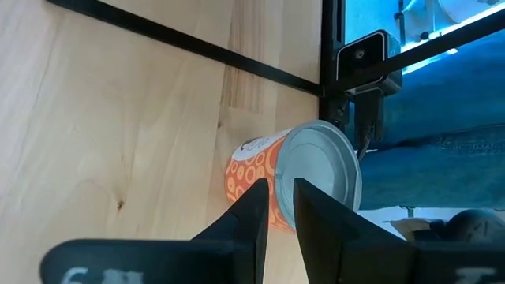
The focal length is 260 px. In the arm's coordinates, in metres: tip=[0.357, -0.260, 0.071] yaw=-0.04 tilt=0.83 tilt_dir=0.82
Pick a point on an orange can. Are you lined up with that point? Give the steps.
Orange can: pixel (285, 156)
Where the gripper would land if lowered straight down: (209, 195)
Error right in the picture: about 0.010 m
Error up in the picture: about 0.016 m
Picture right, in the arm's axes = (cos(yaw), sin(yaw)) = (cos(-0.04), sin(-0.04)) = (0.999, -0.040)
Picture up, in the arm's axes = (-sin(yaw), cos(yaw)) = (0.040, 0.999)
Move = error right * picture right + error up * picture up = 0.010 * (0.999, -0.040) + 0.016 * (0.040, 0.999) = (0.011, 0.016) m
New position = tip + move = (0.357, -0.260) + (0.011, 0.016) = (0.368, -0.244) m
Length of the move = sqrt(0.011^2 + 0.016^2) = 0.019 m
Lined up (within 0.02 m)? 0.019 < 0.02, so yes
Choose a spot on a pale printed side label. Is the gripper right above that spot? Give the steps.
Pale printed side label: pixel (253, 146)
Where the gripper would land if lowered straight down: (209, 195)
Error right in the picture: about 0.013 m
Error up in the picture: about 0.028 m
Picture right, in the arm's axes = (cos(yaw), sin(yaw)) = (cos(-0.04), sin(-0.04)) = (0.999, -0.040)
Picture up, in the arm's axes = (-sin(yaw), cos(yaw)) = (0.040, 0.999)
Move = error right * picture right + error up * picture up = 0.013 * (0.999, -0.040) + 0.028 * (0.040, 0.999) = (0.014, 0.027) m
New position = tip + move = (0.357, -0.260) + (0.014, 0.027) = (0.371, -0.233) m
Length of the move = sqrt(0.014^2 + 0.027^2) = 0.030 m
Lined up (within 0.02 m)? 0.030 >= 0.02, so no
